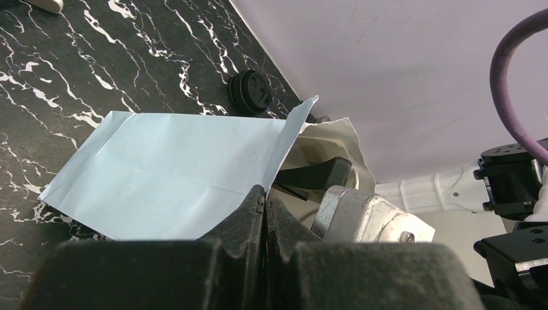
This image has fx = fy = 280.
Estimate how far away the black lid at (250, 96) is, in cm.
52.2
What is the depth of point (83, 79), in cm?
36.5
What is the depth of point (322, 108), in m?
0.75
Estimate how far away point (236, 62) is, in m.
0.57
